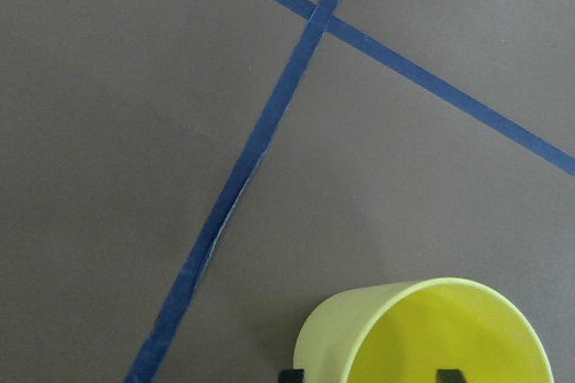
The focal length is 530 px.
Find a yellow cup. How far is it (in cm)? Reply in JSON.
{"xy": [414, 340], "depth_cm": 22.6}
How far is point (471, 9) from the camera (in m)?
0.298
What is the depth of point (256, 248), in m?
0.229
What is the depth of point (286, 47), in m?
0.256
